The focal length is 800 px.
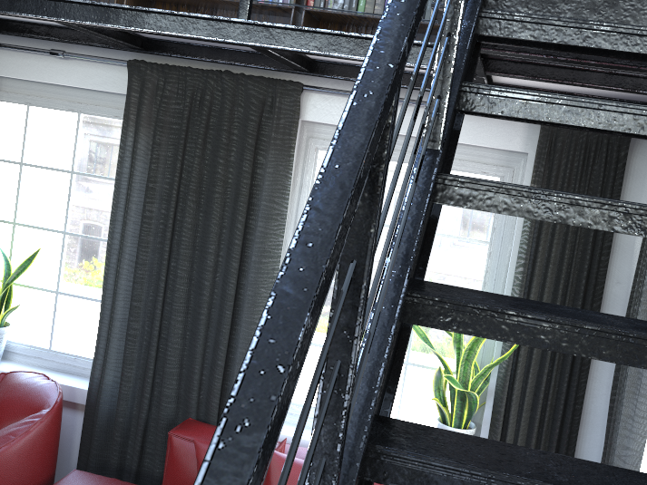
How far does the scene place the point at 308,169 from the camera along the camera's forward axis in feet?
13.7

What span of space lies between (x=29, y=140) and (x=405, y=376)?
2.47m

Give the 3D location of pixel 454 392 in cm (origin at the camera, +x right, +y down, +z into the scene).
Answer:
(64, 73, 392)

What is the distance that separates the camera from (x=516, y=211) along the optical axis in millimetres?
1327

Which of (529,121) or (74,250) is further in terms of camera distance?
(74,250)

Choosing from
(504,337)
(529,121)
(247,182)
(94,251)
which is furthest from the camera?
(94,251)

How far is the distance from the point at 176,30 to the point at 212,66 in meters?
0.95

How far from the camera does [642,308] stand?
10.4ft

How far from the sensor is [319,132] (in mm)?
4156

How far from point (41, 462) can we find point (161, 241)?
1199 mm

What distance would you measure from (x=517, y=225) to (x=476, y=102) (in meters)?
2.43

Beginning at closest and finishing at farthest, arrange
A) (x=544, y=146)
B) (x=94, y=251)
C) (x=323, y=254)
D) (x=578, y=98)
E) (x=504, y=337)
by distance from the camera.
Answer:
1. (x=323, y=254)
2. (x=504, y=337)
3. (x=578, y=98)
4. (x=544, y=146)
5. (x=94, y=251)

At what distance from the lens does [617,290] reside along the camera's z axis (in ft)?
12.3

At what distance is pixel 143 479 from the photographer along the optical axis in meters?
4.31

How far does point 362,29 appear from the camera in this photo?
3927 mm

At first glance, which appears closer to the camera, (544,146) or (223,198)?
(544,146)

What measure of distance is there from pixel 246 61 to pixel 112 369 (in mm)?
1747

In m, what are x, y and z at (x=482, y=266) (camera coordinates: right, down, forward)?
(0.80, 0.12, 4.03)

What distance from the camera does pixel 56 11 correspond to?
330 centimetres

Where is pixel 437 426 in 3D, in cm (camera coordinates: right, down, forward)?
(56, 91, 397)

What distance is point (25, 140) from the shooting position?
456 centimetres

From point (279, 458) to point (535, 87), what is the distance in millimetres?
2051

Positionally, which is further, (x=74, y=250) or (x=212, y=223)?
(x=74, y=250)
